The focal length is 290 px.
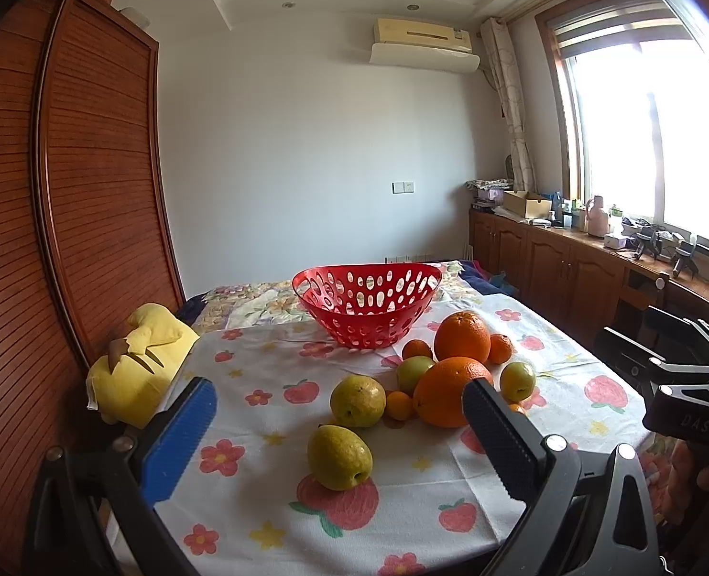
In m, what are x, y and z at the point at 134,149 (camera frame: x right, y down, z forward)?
(-0.867, -0.564, 0.828)

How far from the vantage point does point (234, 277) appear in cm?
222.6

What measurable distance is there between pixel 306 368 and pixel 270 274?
1950 mm

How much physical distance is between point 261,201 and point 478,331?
202.7cm

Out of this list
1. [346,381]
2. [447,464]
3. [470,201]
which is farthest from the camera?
[470,201]

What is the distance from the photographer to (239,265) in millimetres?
2198

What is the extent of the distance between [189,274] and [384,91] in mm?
2129

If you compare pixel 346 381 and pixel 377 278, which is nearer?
pixel 346 381

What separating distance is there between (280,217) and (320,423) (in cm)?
200.0

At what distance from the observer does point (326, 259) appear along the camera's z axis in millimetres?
2294

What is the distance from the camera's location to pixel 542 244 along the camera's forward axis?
1.486 meters

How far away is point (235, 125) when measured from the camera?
181.2cm

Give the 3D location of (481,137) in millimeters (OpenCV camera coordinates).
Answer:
(1080, -1272, 2089)

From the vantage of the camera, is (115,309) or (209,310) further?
(209,310)

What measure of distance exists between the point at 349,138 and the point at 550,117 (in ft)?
5.009

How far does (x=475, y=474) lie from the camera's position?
0.746 ft

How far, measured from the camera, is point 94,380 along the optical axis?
419 millimetres

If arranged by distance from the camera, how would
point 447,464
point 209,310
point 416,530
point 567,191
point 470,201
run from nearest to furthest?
1. point 416,530
2. point 447,464
3. point 209,310
4. point 567,191
5. point 470,201

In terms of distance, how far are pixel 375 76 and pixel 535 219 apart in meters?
1.545

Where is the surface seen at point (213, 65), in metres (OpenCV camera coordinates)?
(-1.057, -1.732, 1.586)

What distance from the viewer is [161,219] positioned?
108.5 centimetres

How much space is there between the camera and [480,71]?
6.122 feet

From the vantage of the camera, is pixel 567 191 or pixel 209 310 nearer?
pixel 209 310
